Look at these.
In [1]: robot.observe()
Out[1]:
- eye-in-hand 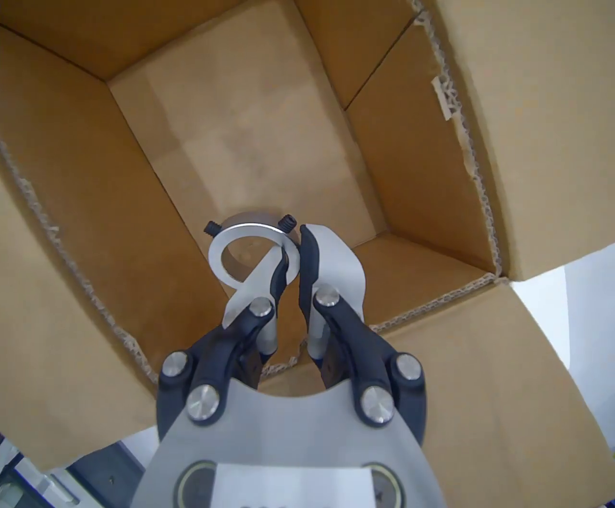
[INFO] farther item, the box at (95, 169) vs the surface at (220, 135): surface at (220, 135)
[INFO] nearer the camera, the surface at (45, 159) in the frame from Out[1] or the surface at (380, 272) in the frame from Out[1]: surface at (45, 159) in the frame from Out[1]
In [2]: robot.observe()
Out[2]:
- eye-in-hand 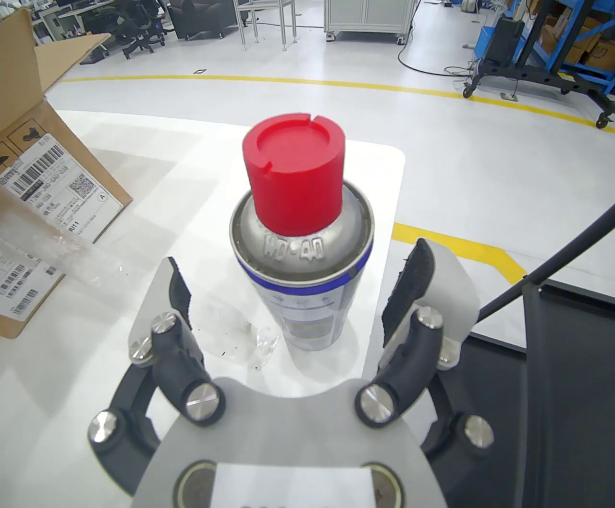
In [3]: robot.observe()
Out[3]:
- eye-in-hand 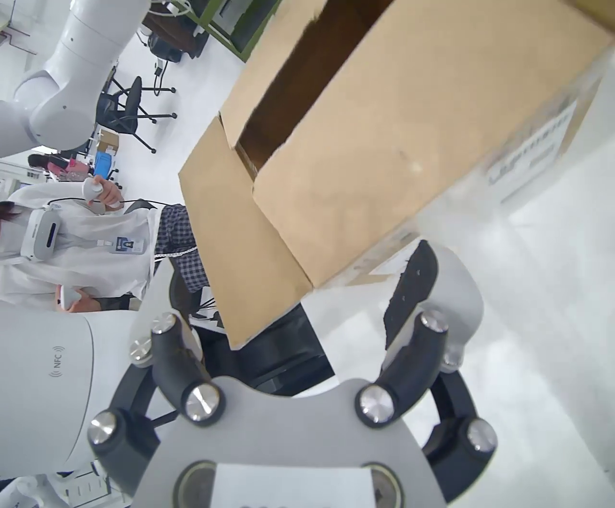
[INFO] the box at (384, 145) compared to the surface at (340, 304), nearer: box at (384, 145)
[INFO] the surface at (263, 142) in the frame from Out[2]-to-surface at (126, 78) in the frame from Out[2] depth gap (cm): 260.5
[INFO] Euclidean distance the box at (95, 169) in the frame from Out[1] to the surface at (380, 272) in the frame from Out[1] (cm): 24.6
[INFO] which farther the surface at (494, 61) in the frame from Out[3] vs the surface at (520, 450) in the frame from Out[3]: surface at (520, 450) in the frame from Out[3]
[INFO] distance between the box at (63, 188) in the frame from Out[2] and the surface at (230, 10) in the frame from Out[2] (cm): 450.0
